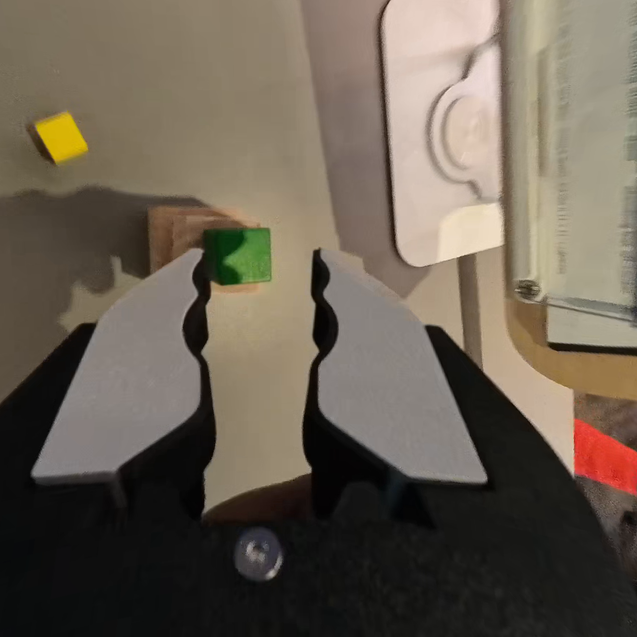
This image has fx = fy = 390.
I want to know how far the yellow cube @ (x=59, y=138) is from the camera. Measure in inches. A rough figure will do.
8 in
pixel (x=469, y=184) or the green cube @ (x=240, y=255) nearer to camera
the green cube @ (x=240, y=255)
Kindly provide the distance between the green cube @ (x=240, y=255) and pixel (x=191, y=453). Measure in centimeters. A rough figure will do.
11 cm
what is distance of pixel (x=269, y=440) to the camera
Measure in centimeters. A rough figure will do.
34 cm
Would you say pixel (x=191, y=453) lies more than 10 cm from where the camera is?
nope
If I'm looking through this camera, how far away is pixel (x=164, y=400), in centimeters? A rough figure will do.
7 cm
